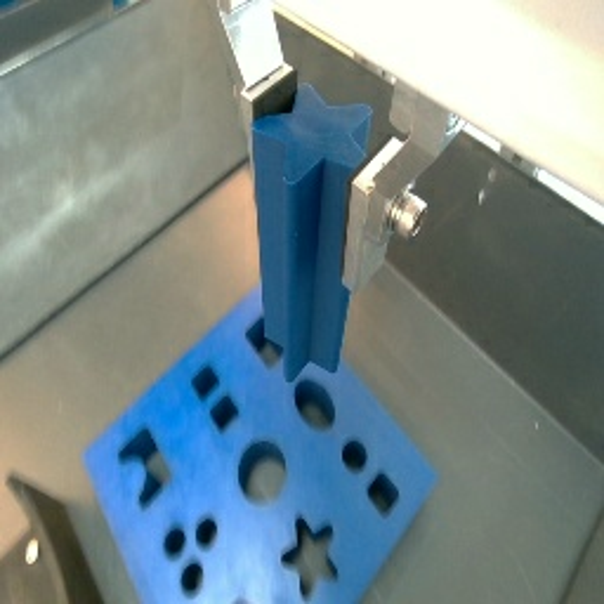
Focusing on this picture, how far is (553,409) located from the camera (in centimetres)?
37.6

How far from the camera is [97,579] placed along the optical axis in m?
0.334

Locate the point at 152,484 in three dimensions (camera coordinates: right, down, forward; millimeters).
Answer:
(-132, 127, 337)

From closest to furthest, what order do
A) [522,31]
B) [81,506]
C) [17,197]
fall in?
[522,31], [81,506], [17,197]

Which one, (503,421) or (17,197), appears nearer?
(503,421)

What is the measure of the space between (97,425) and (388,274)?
1.183 ft

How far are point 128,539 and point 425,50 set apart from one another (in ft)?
1.102

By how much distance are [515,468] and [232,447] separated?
277 millimetres

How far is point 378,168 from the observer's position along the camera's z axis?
0.372 feet

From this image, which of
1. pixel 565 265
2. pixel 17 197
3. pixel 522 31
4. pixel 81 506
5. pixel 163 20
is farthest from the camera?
pixel 163 20

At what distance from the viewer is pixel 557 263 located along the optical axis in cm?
31.8

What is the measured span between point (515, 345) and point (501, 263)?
0.238 feet

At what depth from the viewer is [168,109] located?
1.661 feet

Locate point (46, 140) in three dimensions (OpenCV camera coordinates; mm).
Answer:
(-305, -148, 446)

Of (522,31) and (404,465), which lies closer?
(522,31)

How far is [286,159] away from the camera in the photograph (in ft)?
0.396

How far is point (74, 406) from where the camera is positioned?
0.407 meters

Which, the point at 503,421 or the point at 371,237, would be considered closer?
the point at 371,237

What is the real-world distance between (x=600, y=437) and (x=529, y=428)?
58 millimetres

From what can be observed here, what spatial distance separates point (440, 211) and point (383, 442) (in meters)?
0.194

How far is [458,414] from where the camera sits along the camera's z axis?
1.265ft

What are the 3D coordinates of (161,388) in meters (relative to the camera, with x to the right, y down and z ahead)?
(-0.131, 0.063, 0.359)

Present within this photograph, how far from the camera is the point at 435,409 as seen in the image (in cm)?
38.8
